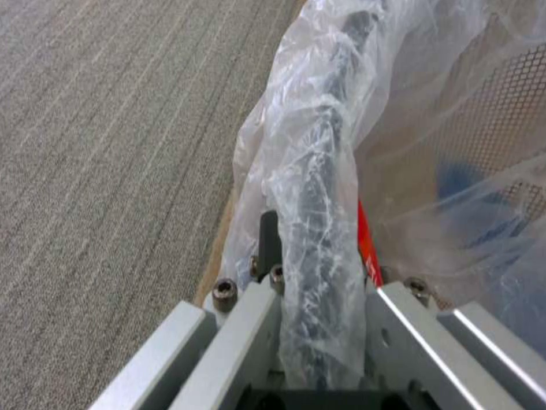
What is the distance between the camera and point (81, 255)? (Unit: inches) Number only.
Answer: 18.7
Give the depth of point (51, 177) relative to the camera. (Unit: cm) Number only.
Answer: 52.0
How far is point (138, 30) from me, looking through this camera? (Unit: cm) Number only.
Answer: 70.1
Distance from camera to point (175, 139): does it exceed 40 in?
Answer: No.
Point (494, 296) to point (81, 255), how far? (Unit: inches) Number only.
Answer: 21.9
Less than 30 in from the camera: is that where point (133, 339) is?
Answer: Yes.
